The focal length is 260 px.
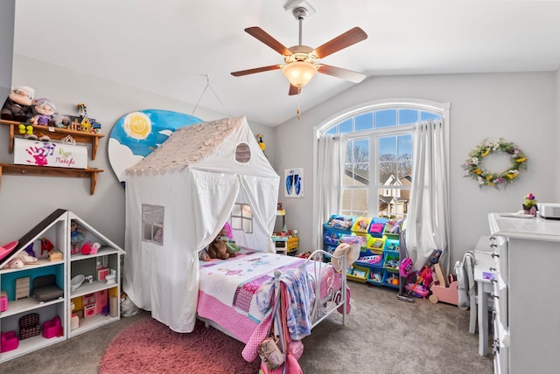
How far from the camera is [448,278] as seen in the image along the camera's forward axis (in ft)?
12.2

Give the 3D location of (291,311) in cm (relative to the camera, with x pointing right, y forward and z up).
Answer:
(9, 199, -94)

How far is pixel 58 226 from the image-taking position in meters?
2.75

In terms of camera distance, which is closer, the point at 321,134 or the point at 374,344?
the point at 374,344

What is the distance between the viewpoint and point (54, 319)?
2.73 meters

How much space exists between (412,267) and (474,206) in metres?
1.20

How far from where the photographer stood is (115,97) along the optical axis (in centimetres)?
330

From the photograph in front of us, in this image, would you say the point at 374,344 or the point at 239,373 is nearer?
the point at 239,373

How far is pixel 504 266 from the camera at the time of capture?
1.19 m

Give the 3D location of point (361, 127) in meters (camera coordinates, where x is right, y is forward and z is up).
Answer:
(1.46, 4.73, 1.07)

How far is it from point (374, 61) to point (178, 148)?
292 cm

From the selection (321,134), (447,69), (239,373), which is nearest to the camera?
(239,373)

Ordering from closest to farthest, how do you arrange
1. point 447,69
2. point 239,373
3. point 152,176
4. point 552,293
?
point 552,293
point 239,373
point 152,176
point 447,69

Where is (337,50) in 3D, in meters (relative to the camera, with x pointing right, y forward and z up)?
(0.47, 2.16, 1.12)

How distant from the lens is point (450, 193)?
3.78 metres

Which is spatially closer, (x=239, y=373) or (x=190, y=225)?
(x=239, y=373)

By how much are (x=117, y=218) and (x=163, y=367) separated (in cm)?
194

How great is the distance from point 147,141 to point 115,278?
1.76 metres

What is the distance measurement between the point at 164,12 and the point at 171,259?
2376 mm

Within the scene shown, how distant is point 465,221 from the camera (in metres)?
3.69

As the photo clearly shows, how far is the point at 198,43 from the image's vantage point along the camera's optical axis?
2.90m

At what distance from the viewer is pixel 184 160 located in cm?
277

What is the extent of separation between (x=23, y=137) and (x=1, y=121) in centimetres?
19
